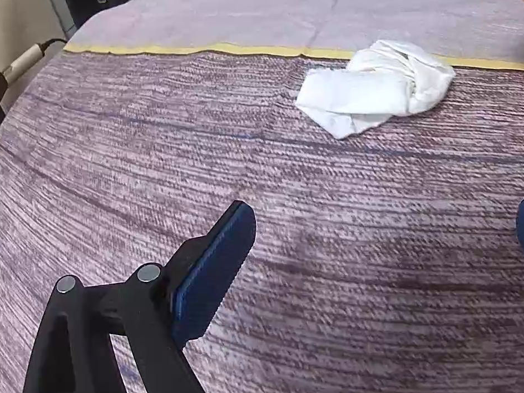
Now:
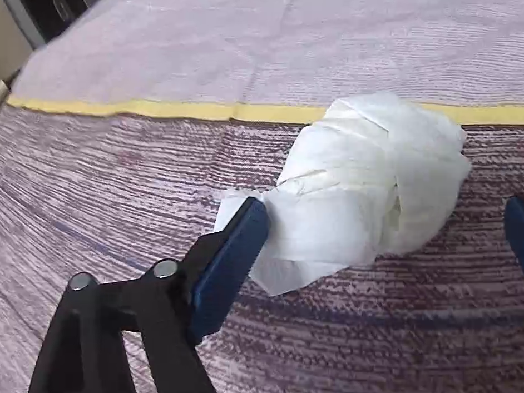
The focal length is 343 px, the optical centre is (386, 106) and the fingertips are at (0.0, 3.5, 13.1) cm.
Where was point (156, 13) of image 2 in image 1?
out of view
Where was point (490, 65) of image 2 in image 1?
[469, 38]
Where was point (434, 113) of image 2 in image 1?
[433, 52]
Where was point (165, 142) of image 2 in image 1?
[248, 66]
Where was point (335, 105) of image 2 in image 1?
[376, 43]
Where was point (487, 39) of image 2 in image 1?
[469, 25]
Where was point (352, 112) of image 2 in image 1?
[386, 46]
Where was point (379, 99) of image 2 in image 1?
[401, 42]
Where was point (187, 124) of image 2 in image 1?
[266, 57]
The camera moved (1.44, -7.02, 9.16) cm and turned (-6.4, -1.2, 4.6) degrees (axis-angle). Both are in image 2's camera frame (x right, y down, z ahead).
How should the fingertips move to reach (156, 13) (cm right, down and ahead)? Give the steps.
In image 1: out of view, so can't triangulate
Depth by eye ~ 24.7 cm
Right of the camera ~ -20.6 cm
Down from the camera ~ -8.3 cm
From the fingertips = (right, down, depth) - fingertips = (-20.6, -8.3, 24.7) - (0.0, 3.5, 13.1) = (-20.6, -11.8, 11.6) cm
Between the fingers? no
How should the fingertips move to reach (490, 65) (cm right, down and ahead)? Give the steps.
In image 1: (469, 38)
Lens distortion: small
With the camera's turn undone = (469, 38) rotated by (6.4, 1.2, -4.6) degrees = (472, -10)
Disparity in y = -10 - 65 = -75 px
Pixels from centre = -10 - 106 = -116 px
Depth = (focal length * move down - pixels from centre * move ahead) / disparity = (343 * (-7.02) - (-116) * 9.16) / (-75) = (-2407.86 - (-1062.56)) / (-75) = -1345.3 / (-75) = 17.9 cm
Right of the camera ~ 5.7 cm
Down from the camera ~ -2.2 cm
From the fingertips = (right, down, depth) - fingertips = (5.7, -2.2, 17.9) - (0.0, 3.5, 13.1) = (5.7, -5.7, 4.8) cm
Between the fingers? no
